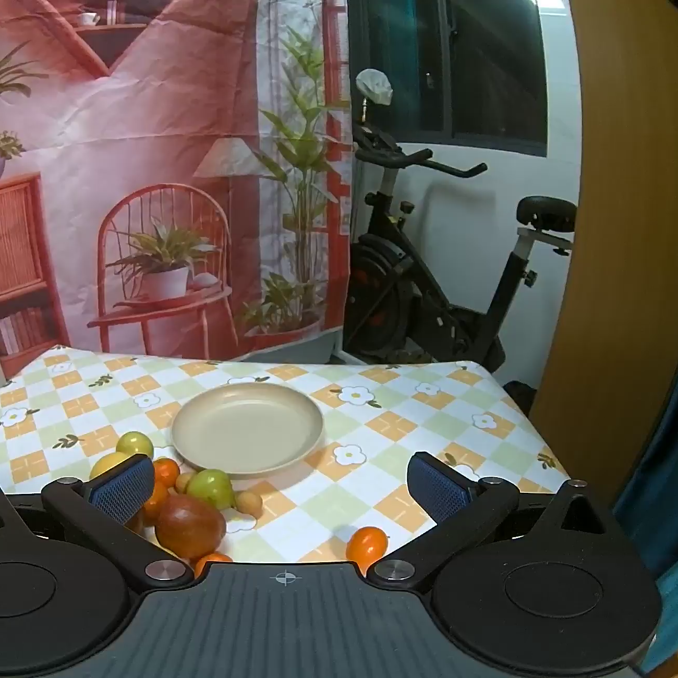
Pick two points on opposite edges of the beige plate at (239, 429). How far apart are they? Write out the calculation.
Actual span: about 19.3 cm
Opposite edges: (170, 434), (323, 426)
Span in the image = sqrt((323 - 170)^2 + (434 - 426)^2) = 153 px
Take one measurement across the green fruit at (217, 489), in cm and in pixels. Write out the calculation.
Actual span: about 4.5 cm
Opposite edges: (193, 477), (233, 497)
Span in the image = sqrt((233 - 193)^2 + (497 - 477)^2) = 45 px
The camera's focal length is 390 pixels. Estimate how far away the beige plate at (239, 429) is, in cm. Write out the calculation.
Distance = focal length * actual span / span in the image = 390 * 19.3 / 153 = 49.2 cm
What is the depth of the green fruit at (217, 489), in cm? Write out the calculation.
Distance = focal length * actual span / span in the image = 390 * 4.5 / 45 = 39.0 cm
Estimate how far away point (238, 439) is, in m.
0.488
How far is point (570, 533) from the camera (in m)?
0.054
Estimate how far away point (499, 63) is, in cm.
101.7
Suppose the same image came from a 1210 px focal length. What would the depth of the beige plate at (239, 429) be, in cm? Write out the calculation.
Distance = focal length * actual span / span in the image = 1210 * 19.3 / 153 = 152.6 cm
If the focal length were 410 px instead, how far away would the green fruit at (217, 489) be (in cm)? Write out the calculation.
Distance = focal length * actual span / span in the image = 410 * 4.5 / 45 = 41.0 cm
